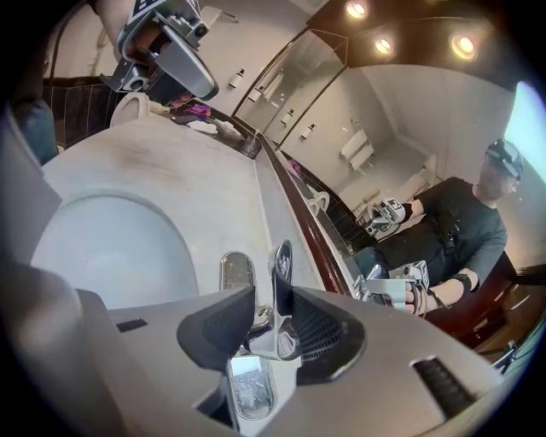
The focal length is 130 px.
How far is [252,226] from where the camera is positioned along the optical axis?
12.90 inches

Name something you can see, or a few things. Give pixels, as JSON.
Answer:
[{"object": "chrome lever", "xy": [279, 274]}, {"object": "basin", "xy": [102, 248]}]

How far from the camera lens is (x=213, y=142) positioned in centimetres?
56.9

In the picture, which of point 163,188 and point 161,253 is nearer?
point 161,253

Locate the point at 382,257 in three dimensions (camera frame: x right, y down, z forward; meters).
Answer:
(0.565, 0.192, 0.538)

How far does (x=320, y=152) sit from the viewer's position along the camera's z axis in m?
1.290

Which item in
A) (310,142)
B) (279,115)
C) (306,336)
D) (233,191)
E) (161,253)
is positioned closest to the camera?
(306,336)

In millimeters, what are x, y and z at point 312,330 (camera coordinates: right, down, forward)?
(25, 70, 65)

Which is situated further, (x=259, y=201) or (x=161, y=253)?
(x=259, y=201)

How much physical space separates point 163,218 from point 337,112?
159.7cm

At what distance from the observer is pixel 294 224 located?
270 mm

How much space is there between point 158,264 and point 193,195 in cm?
17.5

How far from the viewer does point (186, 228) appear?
8.41 inches

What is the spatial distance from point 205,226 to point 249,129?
3.019 ft

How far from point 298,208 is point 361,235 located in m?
1.851

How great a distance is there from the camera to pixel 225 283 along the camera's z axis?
190 mm

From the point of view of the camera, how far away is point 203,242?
0.716 ft

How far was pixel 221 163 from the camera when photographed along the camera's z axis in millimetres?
462
